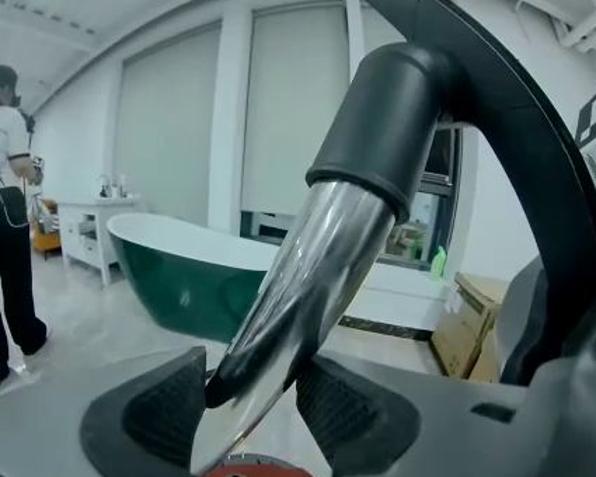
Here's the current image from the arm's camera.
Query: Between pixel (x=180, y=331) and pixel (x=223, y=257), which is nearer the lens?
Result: In the depth comparison of pixel (x=223, y=257) and pixel (x=180, y=331), the closer one is pixel (x=180, y=331).
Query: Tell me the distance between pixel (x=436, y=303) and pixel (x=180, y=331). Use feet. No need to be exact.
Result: Measured in 3D, the distance from pixel (x=436, y=303) to pixel (x=180, y=331) is 6 feet.
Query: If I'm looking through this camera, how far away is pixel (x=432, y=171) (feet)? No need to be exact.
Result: Relative to the camera, pixel (x=432, y=171) sits at a depth of 5 feet.
